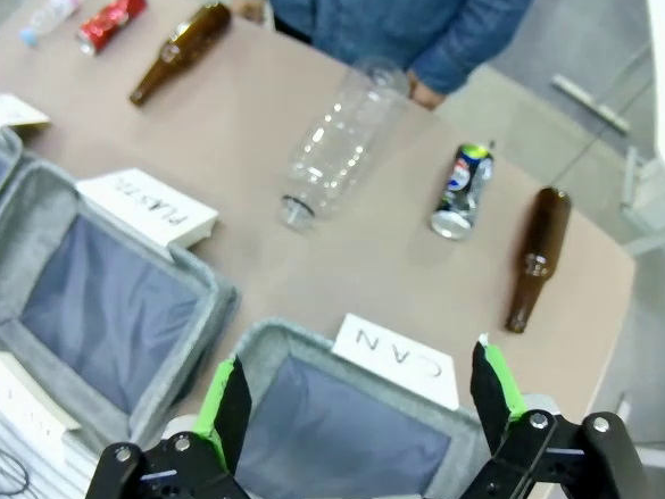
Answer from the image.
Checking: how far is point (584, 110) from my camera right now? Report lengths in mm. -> 1831 mm.
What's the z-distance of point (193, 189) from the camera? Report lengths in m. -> 0.487 m.
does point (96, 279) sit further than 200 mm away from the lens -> Yes.
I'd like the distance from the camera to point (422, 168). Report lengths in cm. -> 52.5 cm.
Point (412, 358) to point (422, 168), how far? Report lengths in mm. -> 253 mm.
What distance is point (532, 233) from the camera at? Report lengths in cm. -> 47.8 cm.
